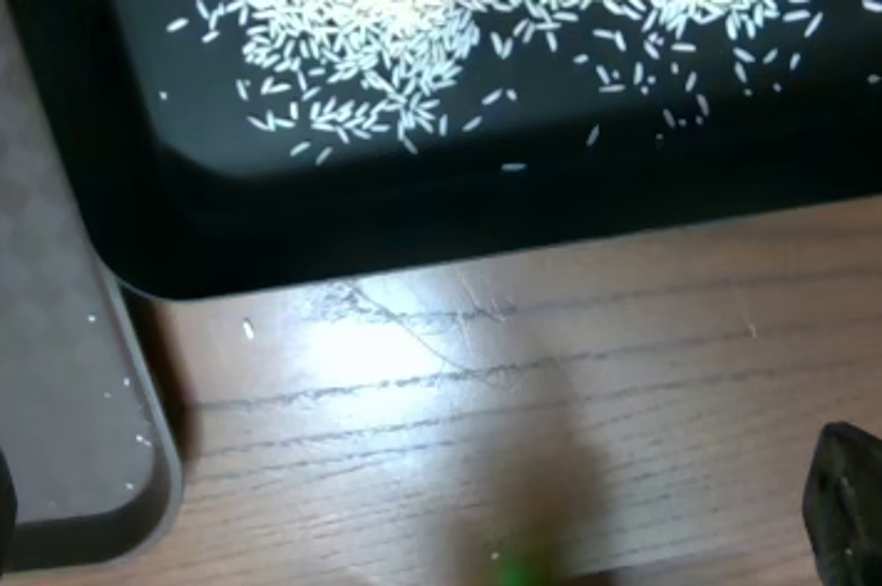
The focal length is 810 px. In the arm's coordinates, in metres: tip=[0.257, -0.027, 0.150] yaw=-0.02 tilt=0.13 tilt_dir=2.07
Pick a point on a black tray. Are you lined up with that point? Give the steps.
Black tray: at (219, 219)
Spot straight below the gripper: (430, 156)
Gap right in the picture: about -0.068 m
Gap up in the picture: about -0.022 m
Picture right, in the arm's axes = (cos(yaw), sin(yaw)) = (cos(-0.02), sin(-0.02)) = (1.000, -0.020)
Picture up, in the arm's axes = (-sin(yaw), cos(yaw)) = (0.020, 1.000)
Move = gap right * picture right + gap up * picture up = -0.068 * (1.000, -0.020) + (-0.022) * (0.020, 1.000) = (-0.068, -0.021) m
Goal = tip + move = (0.257, -0.027) + (-0.068, -0.021) = (0.189, -0.048) m
Length of the move = sqrt((-0.068)^2 + (-0.021)^2) = 0.071 m
Lined up (within 0.02 m)? 0.071 >= 0.02, so no
